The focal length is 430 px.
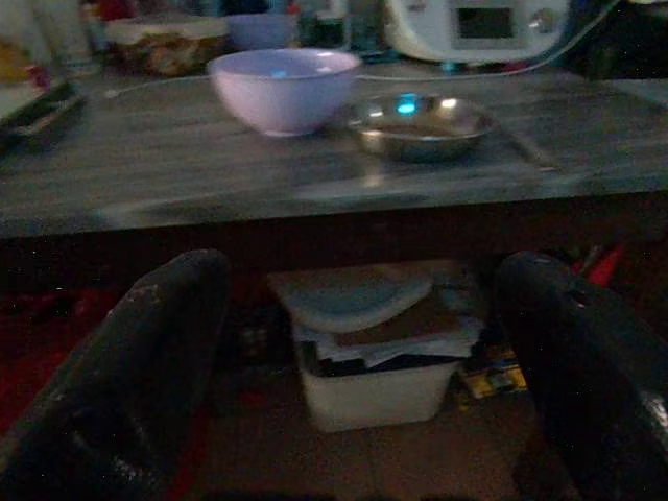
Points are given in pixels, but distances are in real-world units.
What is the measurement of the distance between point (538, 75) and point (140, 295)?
658mm

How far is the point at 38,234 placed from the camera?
0.962 ft

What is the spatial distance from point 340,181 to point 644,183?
0.252m

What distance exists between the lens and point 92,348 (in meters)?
0.061

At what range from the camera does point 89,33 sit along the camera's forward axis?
62.5 cm

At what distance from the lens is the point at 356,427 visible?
89.4cm

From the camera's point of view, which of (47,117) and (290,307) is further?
(290,307)

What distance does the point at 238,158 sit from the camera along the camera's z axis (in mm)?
352

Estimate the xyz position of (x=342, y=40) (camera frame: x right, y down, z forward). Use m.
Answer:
(0.006, -0.363, 0.713)

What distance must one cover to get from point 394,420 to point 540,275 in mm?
893

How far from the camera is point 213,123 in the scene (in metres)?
0.415

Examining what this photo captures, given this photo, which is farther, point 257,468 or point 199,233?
point 257,468

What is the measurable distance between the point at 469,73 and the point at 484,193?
343 millimetres

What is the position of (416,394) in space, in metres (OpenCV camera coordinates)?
(0.162, 0.293, 0.879)

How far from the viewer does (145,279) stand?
76 mm

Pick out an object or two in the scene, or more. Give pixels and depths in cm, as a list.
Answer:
- steel bowl (420, 124): 40.5 cm
- grey worktop (158, 158): 35.1 cm
- lilac bowl (283, 89): 36.3 cm

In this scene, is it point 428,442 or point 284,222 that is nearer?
point 284,222

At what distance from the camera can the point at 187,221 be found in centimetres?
30.3
